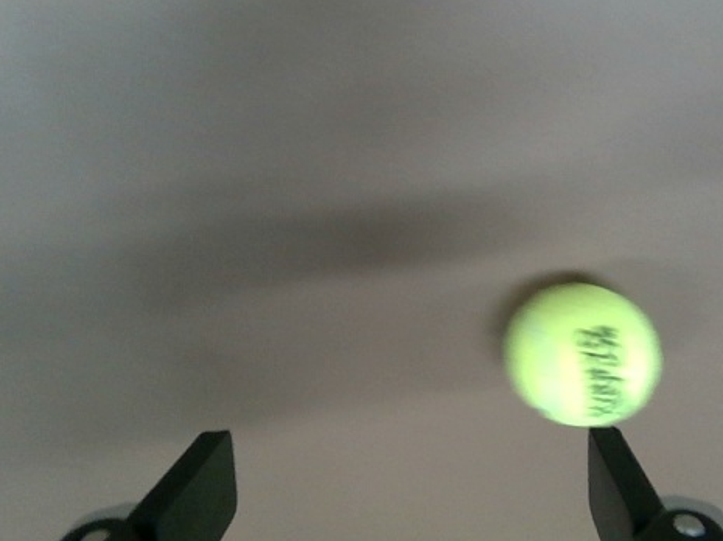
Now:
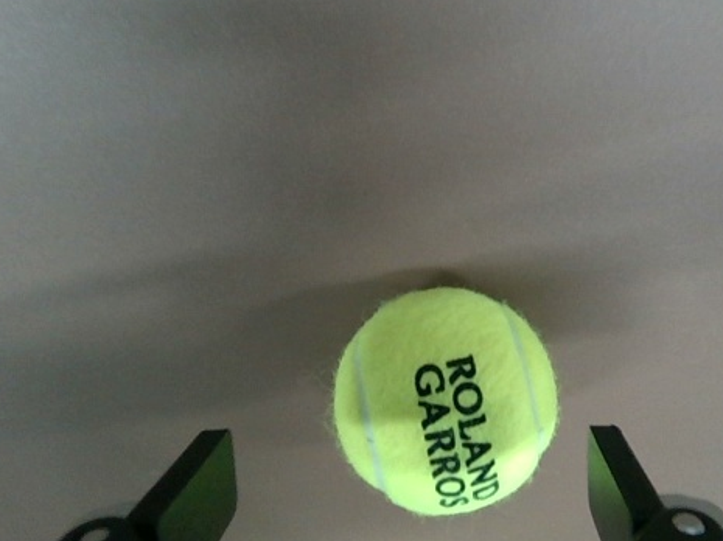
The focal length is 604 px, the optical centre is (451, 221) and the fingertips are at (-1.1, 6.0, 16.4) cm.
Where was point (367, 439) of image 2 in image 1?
[544, 374]
